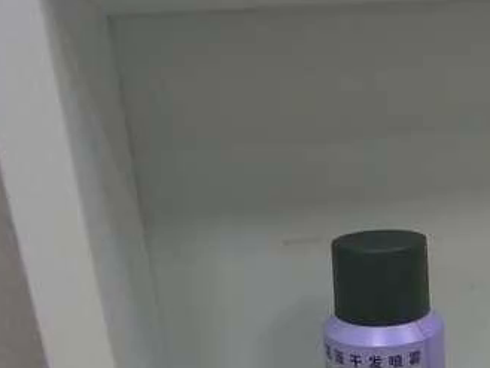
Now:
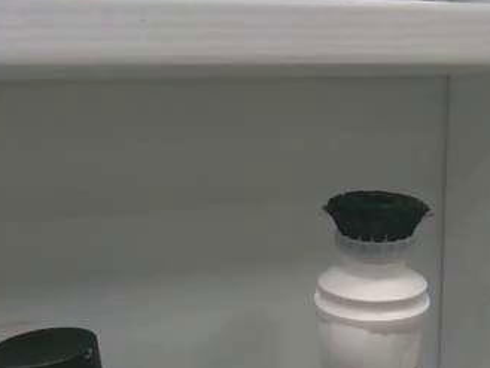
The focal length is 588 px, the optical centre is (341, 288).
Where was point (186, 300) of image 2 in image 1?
[459, 222]
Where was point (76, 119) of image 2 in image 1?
[378, 44]
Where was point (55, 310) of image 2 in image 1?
[345, 229]
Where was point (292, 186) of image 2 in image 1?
out of view
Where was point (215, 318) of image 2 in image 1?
[482, 241]
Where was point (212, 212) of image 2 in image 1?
[488, 134]
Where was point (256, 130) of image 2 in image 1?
out of view
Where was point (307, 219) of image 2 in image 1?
out of view
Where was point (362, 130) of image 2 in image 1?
out of view
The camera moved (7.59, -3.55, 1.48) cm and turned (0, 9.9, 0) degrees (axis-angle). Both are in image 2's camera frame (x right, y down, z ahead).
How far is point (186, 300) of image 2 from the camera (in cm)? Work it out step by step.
Same point in image 1: (459, 222)
Lens distortion: small
Without the rotation = (459, 222) rotated by (0, -9.9, 0) degrees = (356, 223)
Parallax in x = 356 - 186 = 170 px
Pixels from centre = 356 - 341 = 15 px
Depth = (focal length * move right - pixels from centre * move ahead) / parallax = (588 * 7.59 - 15 * 1.48) / 170 = (4462.92 - 22.2) / 170 = 4440.72 / 170 = 26.1 cm
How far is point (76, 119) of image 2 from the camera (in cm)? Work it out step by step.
Same point in image 1: (378, 44)
Lens distortion: small
Without the rotation = (378, 44) rotated by (0, -9.9, 0) degrees = (276, 43)
Parallax in x = 276 - 76 = 200 px
Pixels from centre = 276 - 341 = -65 px
Depth = (focal length * move right - pixels from centre * move ahead) / parallax = (588 * 7.59 - (-65) * 1.48) / 200 = (4462.92 - (-96.2)) / 200 = 4559.12 / 200 = 22.8 cm
